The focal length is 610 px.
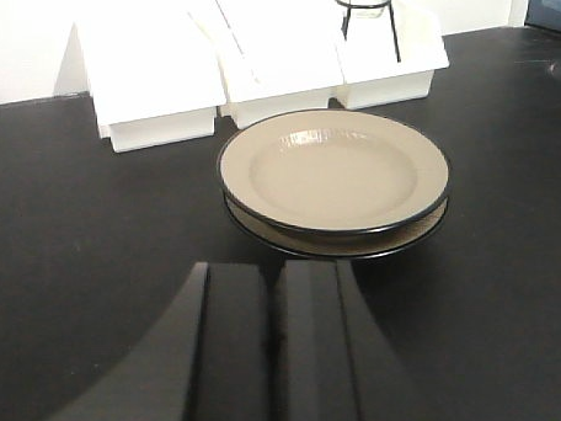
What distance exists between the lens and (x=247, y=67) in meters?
0.79

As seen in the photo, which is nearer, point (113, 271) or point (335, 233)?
point (335, 233)

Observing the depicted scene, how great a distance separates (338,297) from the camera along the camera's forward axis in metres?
0.11

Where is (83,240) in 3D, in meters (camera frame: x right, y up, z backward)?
(-0.194, -0.029, -0.602)

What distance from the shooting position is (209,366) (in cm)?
9.4

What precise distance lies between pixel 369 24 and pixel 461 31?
27.8cm

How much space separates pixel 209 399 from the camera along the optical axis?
3.48 inches

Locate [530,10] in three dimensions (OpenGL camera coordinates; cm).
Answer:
(45.0, 35.9, -107.5)

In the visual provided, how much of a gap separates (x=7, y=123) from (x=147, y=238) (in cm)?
32.6

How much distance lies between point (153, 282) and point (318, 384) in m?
0.48

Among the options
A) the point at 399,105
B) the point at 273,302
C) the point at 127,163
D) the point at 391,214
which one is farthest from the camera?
the point at 399,105

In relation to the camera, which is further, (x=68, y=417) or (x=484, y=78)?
(x=484, y=78)

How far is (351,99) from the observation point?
2.703 feet

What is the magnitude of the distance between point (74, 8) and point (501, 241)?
636 mm

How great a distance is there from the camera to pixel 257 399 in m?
0.09

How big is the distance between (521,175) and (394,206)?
205mm

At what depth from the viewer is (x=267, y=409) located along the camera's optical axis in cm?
8.7

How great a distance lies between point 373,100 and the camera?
0.83m

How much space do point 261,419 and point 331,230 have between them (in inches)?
16.21

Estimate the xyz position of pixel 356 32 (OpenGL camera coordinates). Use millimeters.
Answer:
(110, 258, -865)

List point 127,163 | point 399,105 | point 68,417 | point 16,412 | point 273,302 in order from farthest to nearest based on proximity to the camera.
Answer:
point 399,105, point 127,163, point 16,412, point 273,302, point 68,417

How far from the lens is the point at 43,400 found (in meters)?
0.46
